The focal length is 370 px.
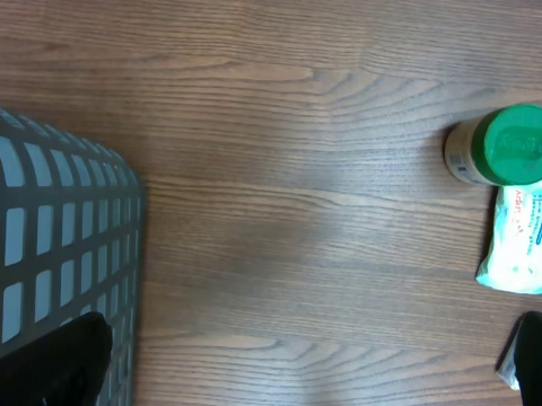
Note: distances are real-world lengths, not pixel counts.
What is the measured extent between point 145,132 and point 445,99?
310mm

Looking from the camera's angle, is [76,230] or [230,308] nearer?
[76,230]

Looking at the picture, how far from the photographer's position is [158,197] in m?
0.39

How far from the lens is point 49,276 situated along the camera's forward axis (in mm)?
209

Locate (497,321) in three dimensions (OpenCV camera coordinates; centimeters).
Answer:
(24.2, 12.7, 37.0)

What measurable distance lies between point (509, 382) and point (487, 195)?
0.20 metres

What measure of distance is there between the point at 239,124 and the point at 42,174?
8.26 inches

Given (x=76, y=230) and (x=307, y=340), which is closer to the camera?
(x=76, y=230)

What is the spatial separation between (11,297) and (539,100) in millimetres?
456

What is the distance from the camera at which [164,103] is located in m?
0.39

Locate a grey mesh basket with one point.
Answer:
[29, 238]

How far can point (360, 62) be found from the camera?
0.36 meters

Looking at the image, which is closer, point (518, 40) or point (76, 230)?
point (76, 230)

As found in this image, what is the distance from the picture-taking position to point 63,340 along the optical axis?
8.0 cm

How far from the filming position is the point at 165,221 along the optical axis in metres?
0.39

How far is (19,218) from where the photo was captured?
182 millimetres

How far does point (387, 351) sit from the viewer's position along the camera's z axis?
382 millimetres

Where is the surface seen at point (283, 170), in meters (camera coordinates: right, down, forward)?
(0.014, -0.033, 0.379)
